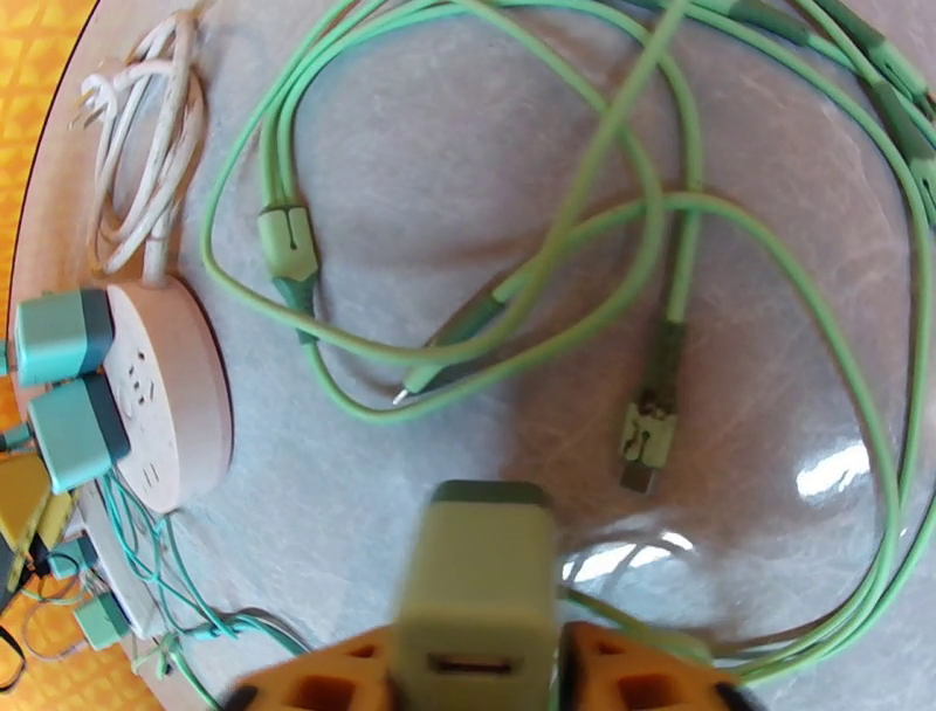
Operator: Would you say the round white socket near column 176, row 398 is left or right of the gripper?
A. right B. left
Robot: B
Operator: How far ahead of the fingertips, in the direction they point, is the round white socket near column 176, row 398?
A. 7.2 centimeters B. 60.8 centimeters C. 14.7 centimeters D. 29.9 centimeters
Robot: A
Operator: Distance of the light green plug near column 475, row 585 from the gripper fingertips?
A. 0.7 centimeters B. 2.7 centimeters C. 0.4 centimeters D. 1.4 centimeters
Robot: B
